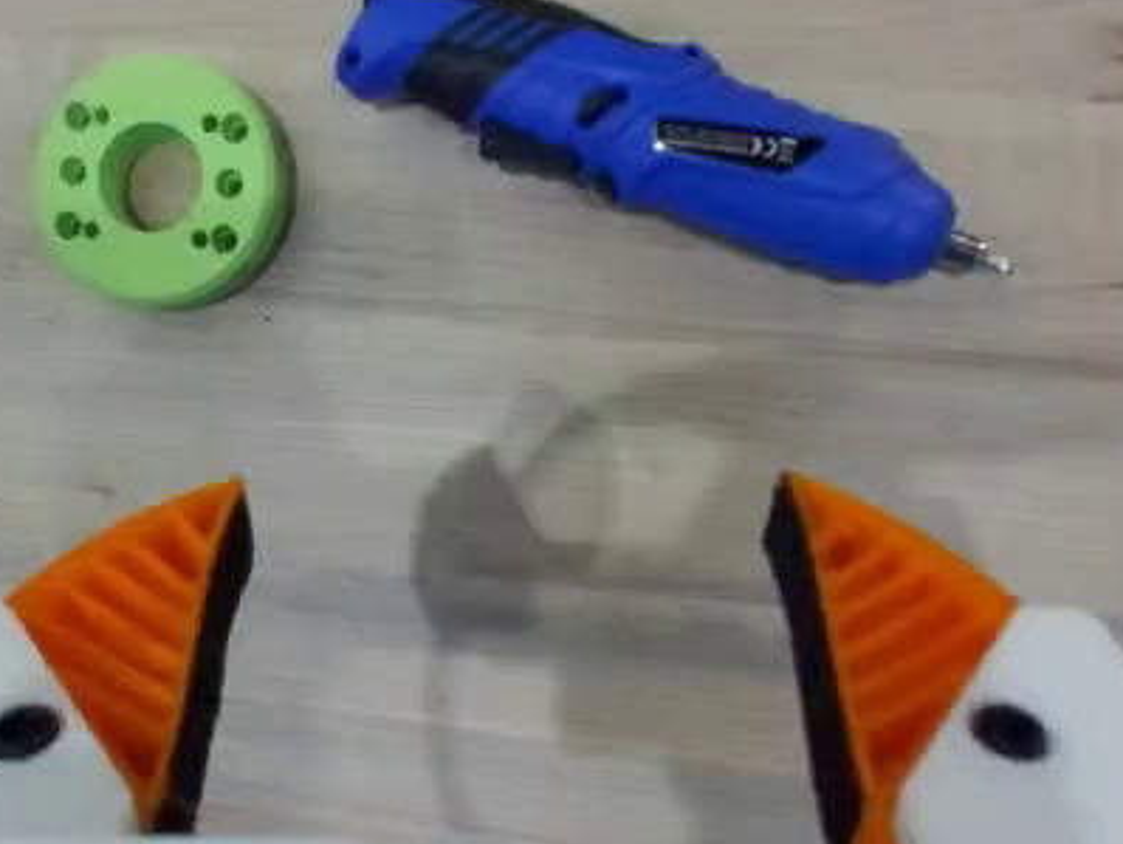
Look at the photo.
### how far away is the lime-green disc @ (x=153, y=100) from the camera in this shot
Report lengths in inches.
14.1

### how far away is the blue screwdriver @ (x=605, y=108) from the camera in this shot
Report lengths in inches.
12.7

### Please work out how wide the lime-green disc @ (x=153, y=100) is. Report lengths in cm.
9.1

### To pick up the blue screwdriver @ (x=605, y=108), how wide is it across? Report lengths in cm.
5.1

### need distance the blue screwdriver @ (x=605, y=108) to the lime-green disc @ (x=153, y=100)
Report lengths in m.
0.158

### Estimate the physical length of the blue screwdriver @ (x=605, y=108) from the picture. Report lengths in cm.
20.3

